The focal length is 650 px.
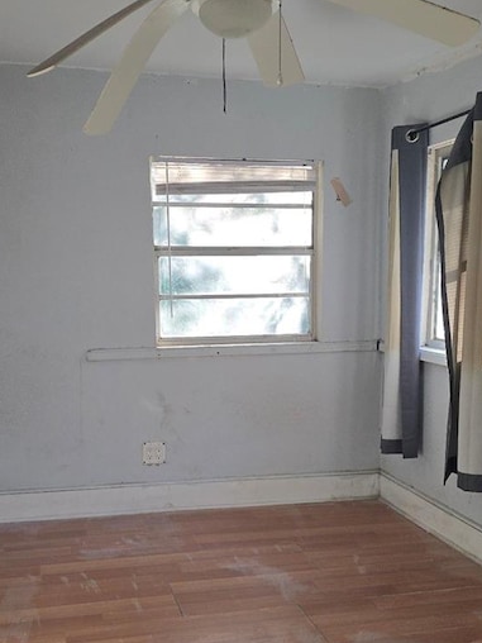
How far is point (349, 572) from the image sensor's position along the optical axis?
2.88 metres

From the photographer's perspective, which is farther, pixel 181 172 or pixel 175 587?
pixel 181 172

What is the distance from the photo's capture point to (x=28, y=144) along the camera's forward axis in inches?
130

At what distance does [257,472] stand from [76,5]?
2.45 metres

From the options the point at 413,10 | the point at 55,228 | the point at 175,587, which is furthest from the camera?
the point at 55,228

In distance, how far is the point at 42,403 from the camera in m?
3.37

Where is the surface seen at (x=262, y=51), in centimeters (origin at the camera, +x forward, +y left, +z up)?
(216, -6, 83)

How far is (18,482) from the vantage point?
3.36 m

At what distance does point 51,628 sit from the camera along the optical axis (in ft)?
7.69

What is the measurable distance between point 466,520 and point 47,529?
6.88 ft

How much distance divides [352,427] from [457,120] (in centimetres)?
168

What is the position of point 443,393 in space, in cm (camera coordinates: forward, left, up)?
(330, -100, -36)

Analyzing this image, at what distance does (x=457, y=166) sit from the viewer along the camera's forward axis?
3.01 meters

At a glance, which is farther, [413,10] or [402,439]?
[402,439]

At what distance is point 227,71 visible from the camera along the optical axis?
3.41 m

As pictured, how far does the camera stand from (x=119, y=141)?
11.2ft

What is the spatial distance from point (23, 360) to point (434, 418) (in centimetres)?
214

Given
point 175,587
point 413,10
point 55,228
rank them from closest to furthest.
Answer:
point 413,10
point 175,587
point 55,228

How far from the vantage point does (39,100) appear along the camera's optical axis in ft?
10.8

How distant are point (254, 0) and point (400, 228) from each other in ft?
6.00

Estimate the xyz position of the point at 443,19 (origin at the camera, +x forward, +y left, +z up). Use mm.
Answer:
(1777, -501, 746)

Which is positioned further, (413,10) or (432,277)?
(432,277)

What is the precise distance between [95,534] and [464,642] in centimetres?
180
